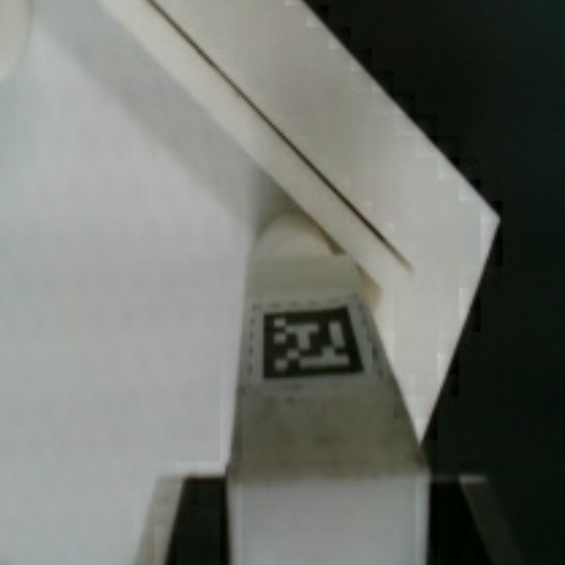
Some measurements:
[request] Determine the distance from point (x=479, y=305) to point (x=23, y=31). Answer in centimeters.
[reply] 16.7 centimeters
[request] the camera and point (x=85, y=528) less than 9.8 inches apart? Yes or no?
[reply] yes
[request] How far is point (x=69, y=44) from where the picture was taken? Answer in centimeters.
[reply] 14.3 centimeters
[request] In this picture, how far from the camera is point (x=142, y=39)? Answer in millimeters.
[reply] 119 millimeters
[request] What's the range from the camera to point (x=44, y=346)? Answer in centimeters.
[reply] 15.7 centimeters
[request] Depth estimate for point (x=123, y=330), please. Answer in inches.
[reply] 6.2 inches
